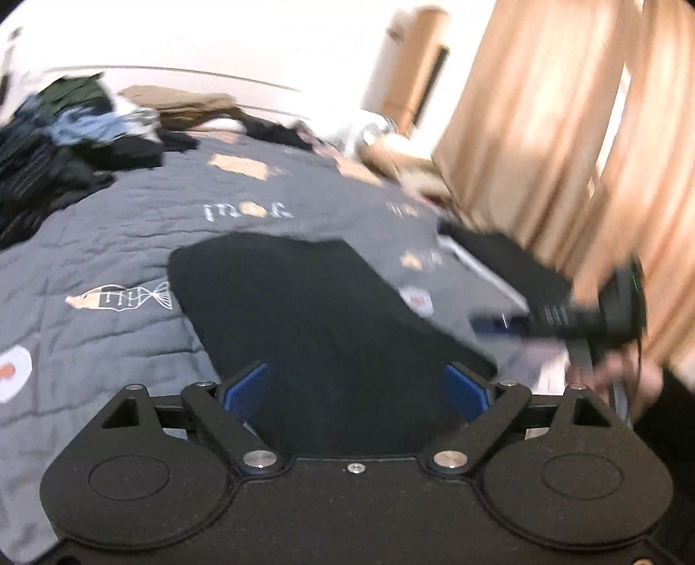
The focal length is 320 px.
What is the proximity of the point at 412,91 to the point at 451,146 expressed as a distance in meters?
0.608

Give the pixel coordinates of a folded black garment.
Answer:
[313, 322]

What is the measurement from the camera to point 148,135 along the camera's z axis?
710 mm

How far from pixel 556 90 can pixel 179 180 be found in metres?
1.821

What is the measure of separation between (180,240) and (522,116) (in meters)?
1.777

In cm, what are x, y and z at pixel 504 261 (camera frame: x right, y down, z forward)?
(36.4, -6.1, 74.0)

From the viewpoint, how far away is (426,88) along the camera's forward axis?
77.24 inches

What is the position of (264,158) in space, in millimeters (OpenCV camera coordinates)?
(-341, -474, 1107)

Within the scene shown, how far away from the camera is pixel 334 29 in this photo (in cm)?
167.5

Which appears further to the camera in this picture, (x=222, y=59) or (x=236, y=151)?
(x=222, y=59)

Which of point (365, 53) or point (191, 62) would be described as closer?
point (191, 62)

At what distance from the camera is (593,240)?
49.23 inches

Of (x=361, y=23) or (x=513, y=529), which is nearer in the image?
(x=513, y=529)

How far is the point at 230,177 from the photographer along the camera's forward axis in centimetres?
81.8

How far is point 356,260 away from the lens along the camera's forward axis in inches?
16.03

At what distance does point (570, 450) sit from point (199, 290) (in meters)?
0.343

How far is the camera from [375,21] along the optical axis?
1.799 metres

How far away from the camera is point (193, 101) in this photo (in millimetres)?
1208
